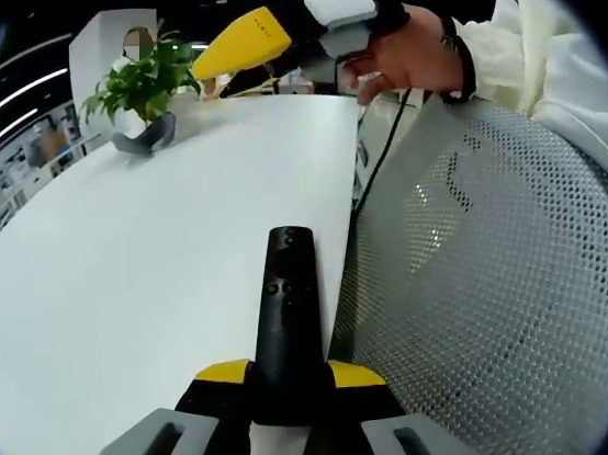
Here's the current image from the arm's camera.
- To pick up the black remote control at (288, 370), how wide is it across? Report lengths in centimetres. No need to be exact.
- Approximately 3 cm.
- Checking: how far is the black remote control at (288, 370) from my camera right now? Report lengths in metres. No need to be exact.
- Approximately 0.10 m.
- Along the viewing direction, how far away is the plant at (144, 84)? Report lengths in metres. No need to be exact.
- Approximately 0.38 m.
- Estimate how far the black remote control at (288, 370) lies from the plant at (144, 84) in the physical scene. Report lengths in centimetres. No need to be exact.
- Approximately 64 cm.
